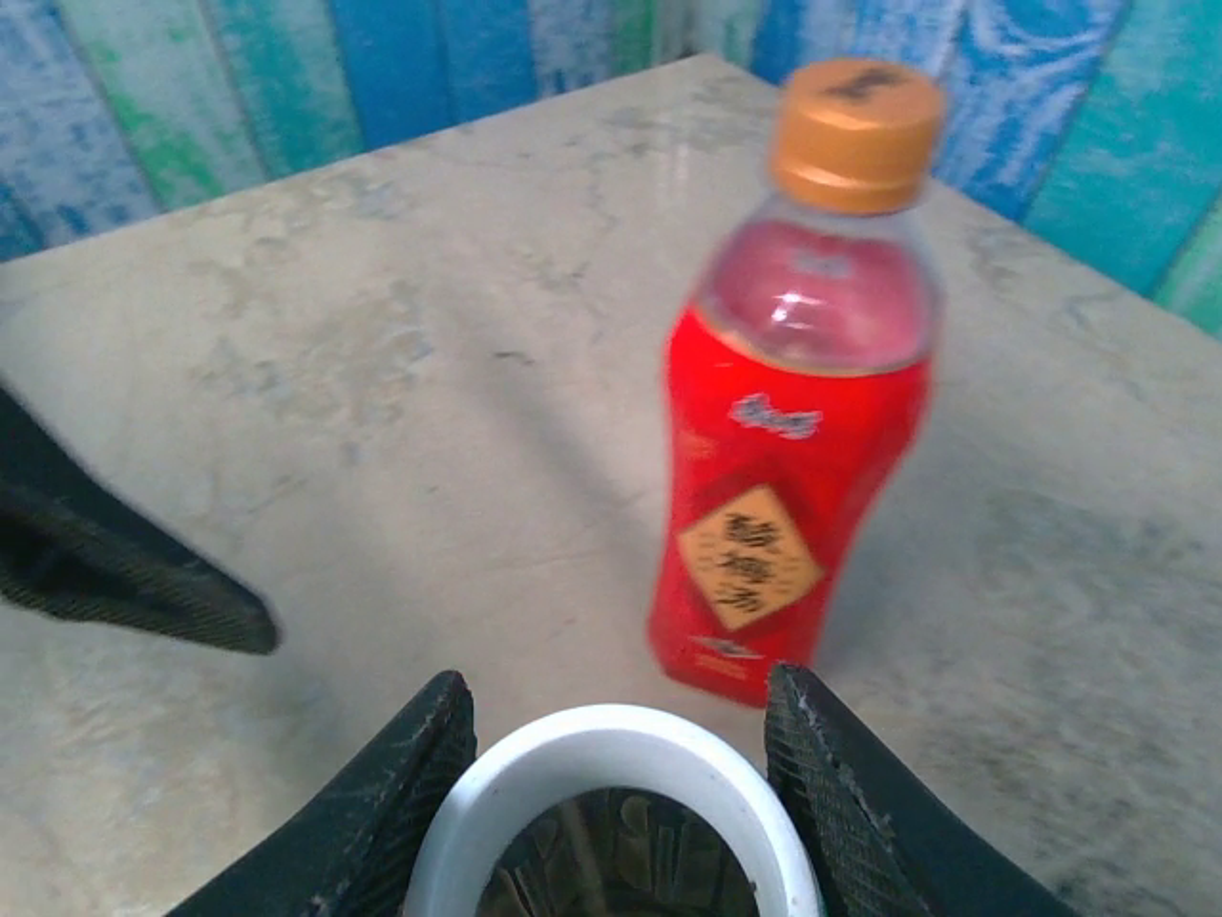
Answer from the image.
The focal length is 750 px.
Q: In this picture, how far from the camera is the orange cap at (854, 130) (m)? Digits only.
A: 0.129
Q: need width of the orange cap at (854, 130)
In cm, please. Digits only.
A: 2.9
